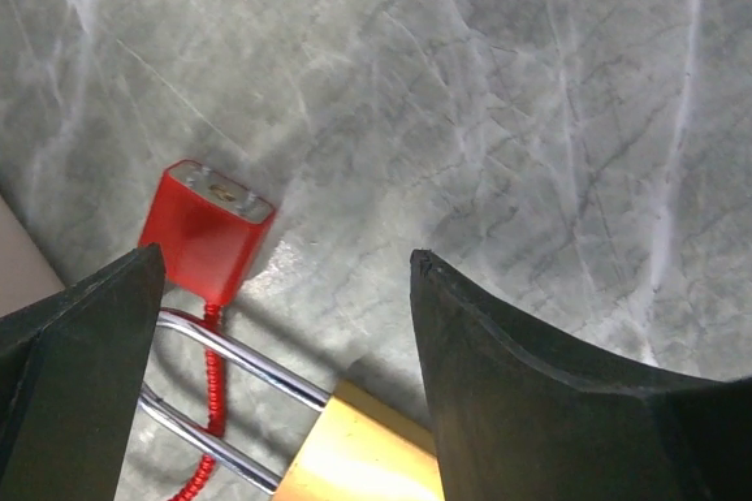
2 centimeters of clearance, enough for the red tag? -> no
